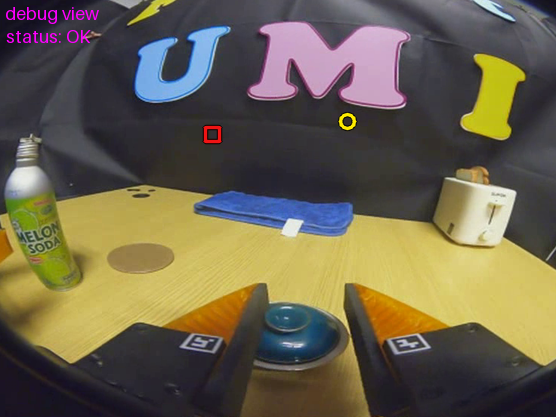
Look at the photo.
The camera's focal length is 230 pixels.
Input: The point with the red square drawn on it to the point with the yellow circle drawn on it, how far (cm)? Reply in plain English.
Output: They're about 34.3 cm apart.
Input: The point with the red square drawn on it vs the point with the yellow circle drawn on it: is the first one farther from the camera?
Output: yes
